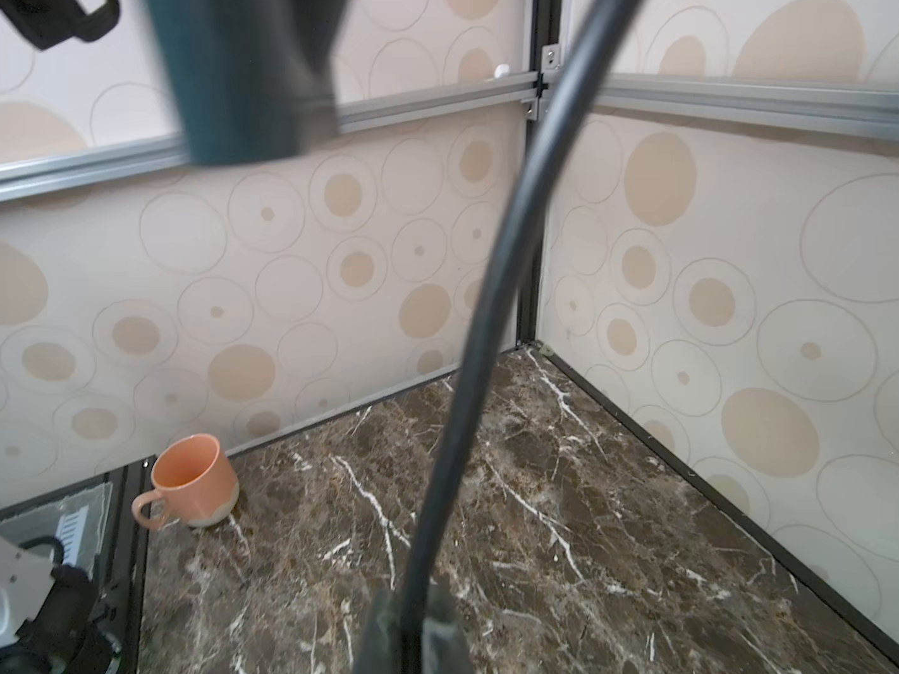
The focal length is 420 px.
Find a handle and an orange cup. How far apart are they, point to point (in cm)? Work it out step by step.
Handle: pixel (148, 496), depth ≈ 54.5 cm
Orange cup: pixel (203, 491), depth ≈ 56.0 cm
Offset in the image plane ≈ 6.3 cm
Depth offset = 56.0 - 54.5 = 1.5 cm
Total distance = sqrt(offset in the image plane^2 + depth offset^2) = sqrt(6.3^2 + 1.5^2) = 6.5 cm
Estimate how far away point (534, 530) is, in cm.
54.6
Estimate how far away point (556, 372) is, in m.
0.771
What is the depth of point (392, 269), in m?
0.722
